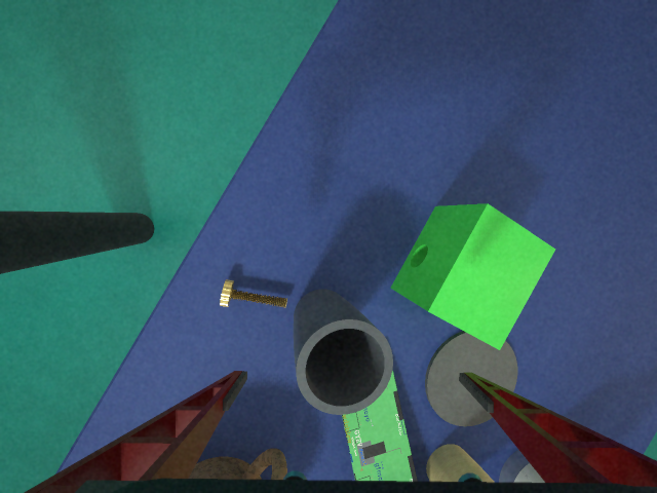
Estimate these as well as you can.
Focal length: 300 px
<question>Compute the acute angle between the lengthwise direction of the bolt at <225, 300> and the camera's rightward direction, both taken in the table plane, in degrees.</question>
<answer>Approx. 13 degrees.</answer>
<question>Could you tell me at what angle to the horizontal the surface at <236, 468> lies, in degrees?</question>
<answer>Approx. 80 degrees.</answer>
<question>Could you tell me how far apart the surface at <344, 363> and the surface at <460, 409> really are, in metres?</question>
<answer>Approx. 0.143 metres.</answer>
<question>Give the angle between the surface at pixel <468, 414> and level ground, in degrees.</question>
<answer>Approx. 0 degrees.</answer>
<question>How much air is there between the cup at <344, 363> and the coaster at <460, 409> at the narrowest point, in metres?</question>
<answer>Approx. 0.084 metres.</answer>
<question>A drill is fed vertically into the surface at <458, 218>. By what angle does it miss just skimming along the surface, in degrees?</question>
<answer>Approx. 0 degrees.</answer>
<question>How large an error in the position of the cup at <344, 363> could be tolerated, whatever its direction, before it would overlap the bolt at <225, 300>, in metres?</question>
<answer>Approx. 0.008 metres.</answer>
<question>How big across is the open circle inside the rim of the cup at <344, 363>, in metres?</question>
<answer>Approx. 0.044 metres.</answer>
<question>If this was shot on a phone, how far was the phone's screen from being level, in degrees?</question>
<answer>Approx. 12 degrees.</answer>
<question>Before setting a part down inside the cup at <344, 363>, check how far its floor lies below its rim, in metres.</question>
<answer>Approx. 0.076 metres.</answer>
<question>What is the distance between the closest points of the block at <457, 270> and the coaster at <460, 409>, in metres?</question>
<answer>Approx. 0.017 metres.</answer>
